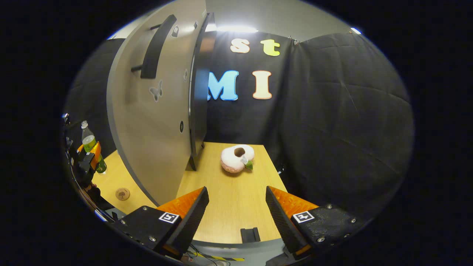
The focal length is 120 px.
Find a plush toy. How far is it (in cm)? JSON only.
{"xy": [237, 159], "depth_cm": 51.1}
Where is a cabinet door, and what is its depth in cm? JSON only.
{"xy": [155, 110], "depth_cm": 17.9}
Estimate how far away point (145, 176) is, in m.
0.14
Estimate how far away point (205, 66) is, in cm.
48.6
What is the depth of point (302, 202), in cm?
8.8
